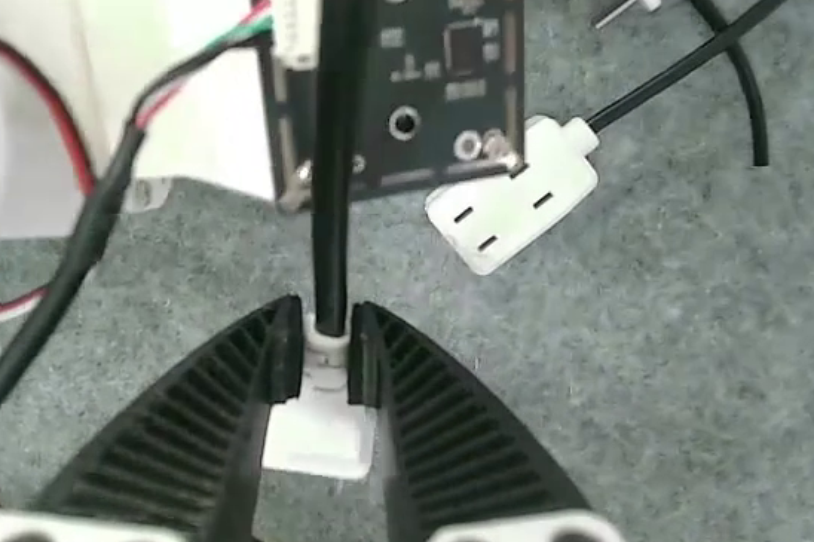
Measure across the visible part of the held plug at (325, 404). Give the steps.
Actual size ≈ 2.8 cm
Edge pixels: (315, 474), (335, 339)
Apparent size = √((335 - 315)² + (474 - 339)²) = 136 px
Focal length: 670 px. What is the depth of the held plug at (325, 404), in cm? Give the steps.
Depth = focal length × actual size / apparent size = 670 × 2.8 / 136 = 13.8 cm
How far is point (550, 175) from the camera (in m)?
0.206
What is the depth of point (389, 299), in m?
0.238
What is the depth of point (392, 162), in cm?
9.4
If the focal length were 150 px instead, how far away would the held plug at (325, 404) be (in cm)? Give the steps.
Depth = focal length × actual size / apparent size = 150 × 2.8 / 136 = 3.1 cm
